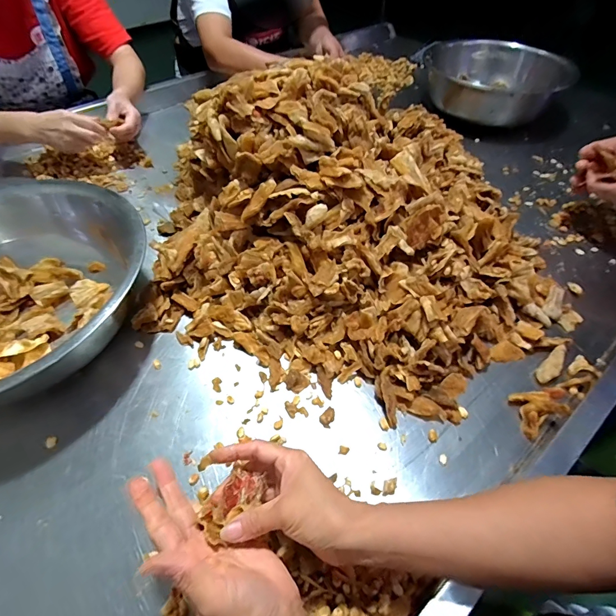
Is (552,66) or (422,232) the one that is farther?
(552,66)

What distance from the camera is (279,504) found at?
0.886ft

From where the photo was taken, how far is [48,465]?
375mm

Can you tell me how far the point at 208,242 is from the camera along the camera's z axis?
488mm

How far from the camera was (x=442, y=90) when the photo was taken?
784mm

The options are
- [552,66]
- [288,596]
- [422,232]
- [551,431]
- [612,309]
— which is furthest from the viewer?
[552,66]

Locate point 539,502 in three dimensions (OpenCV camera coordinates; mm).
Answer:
(161, 135, 259)

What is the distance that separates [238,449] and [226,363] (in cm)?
16.2

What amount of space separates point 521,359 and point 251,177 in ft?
1.339

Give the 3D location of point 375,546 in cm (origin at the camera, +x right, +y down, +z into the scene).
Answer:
(4.6, 16.4, 25.5)

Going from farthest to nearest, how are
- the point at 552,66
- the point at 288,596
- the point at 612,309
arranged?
the point at 552,66 > the point at 612,309 > the point at 288,596

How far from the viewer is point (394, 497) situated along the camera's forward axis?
1.177ft

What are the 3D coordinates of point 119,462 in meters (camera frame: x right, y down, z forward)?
(-0.194, 0.159, 0.383)

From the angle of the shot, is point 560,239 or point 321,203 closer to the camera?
point 321,203

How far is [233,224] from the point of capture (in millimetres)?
486

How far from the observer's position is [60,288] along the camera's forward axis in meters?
0.496

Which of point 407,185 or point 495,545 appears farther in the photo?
point 407,185

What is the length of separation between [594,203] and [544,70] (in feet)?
1.169

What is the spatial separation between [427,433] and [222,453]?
0.221 metres

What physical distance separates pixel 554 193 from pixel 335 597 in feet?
2.331

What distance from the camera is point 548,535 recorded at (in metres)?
0.242

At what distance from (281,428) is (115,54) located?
2.673ft

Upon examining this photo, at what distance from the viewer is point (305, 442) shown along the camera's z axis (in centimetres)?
39.7
